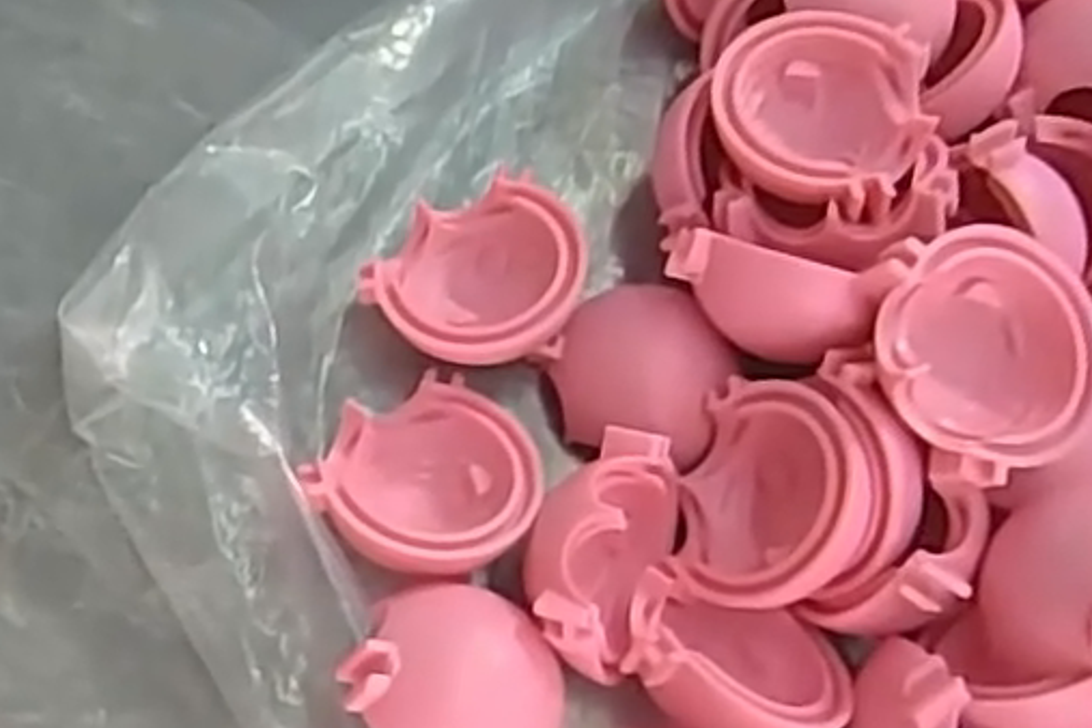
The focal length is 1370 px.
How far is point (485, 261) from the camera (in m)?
0.188
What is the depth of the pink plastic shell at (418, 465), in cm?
18.5
